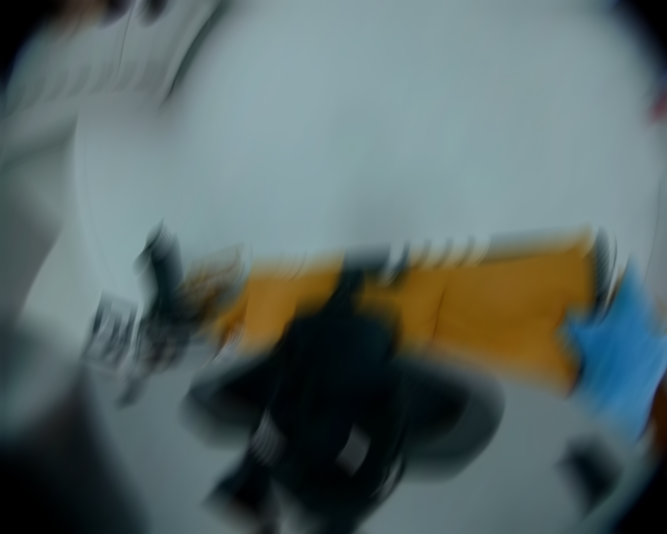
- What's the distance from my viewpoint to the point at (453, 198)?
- 38.6 centimetres
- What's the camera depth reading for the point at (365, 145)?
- 44.2 centimetres
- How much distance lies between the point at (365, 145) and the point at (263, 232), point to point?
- 63.3 centimetres
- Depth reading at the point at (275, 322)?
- 45.8 centimetres
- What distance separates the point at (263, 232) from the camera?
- 83.2 centimetres
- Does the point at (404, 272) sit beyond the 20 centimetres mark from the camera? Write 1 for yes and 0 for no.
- 1
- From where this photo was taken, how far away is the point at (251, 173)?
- 71.4 centimetres
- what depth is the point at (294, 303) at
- 44.9 centimetres
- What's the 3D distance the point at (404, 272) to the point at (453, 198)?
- 25.6 centimetres
